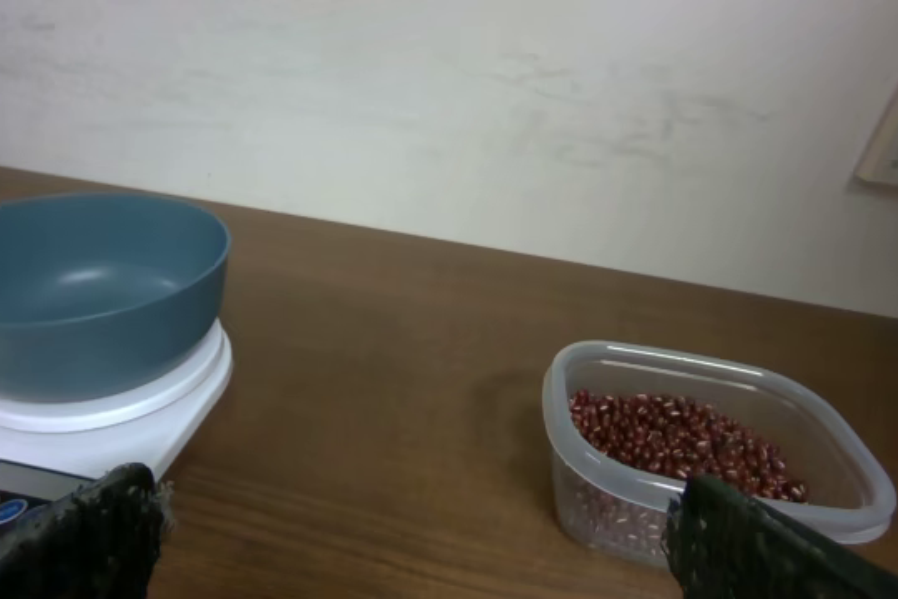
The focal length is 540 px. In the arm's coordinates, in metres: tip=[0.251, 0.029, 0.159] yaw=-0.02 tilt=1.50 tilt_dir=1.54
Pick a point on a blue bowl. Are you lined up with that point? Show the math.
Blue bowl: pixel (59, 288)
Where the gripper would land if lowered vertically: below the picture
Gap right in the picture ≈ -0.240 m
Gap up in the picture ≈ 0.255 m
Picture right, in the arm's axes = (cos(yaw), sin(yaw)) = (cos(-0.02), sin(-0.02)) = (1.000, -0.020)
Picture up, in the arm's axes = (-sin(yaw), cos(yaw)) = (0.020, 1.000)
Move = gap right * picture right + gap up * picture up = -0.240 * (1.000, -0.020) + 0.255 * (0.020, 1.000) = (-0.235, 0.260) m
Target = tip + move = (0.251, 0.029) + (-0.235, 0.260) = (0.016, 0.289) m
Length of the move = sqrt((-0.235)^2 + 0.260^2) = 0.350 m
Lined up (within 0.02 m)? 0.350 >= 0.02, so no
